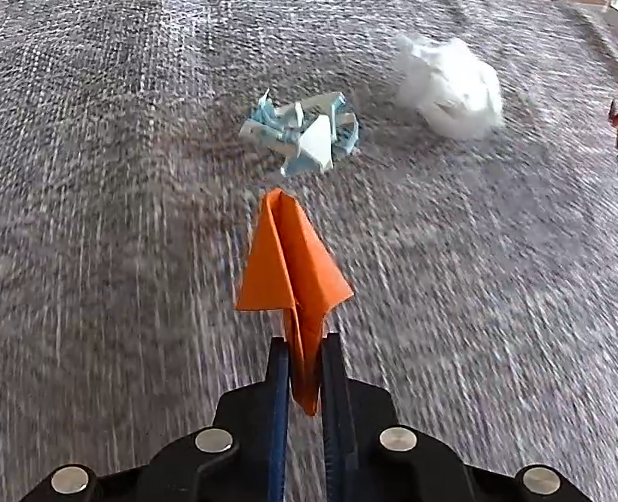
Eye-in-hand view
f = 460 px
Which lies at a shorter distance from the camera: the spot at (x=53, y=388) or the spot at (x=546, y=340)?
the spot at (x=53, y=388)
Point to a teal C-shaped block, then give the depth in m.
not in the image
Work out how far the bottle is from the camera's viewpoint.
bottle not visible
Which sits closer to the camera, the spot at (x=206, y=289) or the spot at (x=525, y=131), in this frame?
the spot at (x=206, y=289)
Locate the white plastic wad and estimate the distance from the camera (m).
(x=448, y=87), 0.163 meters
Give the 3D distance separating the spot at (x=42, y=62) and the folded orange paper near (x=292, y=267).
approximately 0.168 meters
